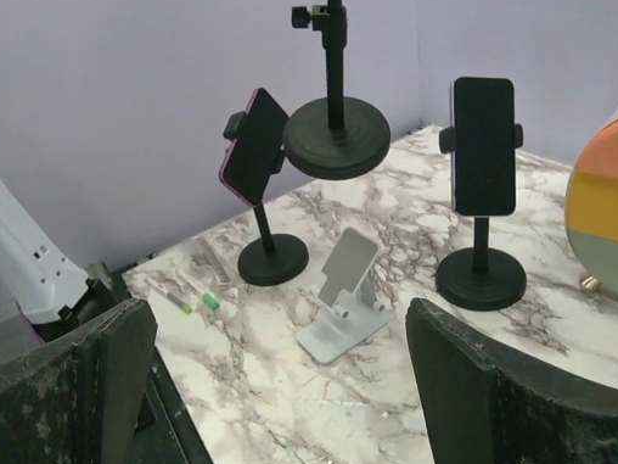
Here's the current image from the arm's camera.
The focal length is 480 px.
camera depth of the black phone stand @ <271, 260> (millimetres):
730
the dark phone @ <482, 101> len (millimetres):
143
